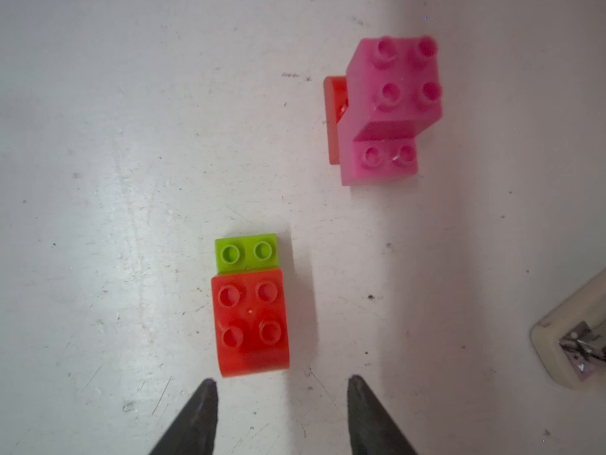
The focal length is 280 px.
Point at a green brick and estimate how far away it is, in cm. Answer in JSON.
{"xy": [245, 253], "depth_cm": 14.0}
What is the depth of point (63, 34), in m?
0.153
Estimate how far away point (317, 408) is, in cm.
16.1
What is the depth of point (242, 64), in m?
0.162
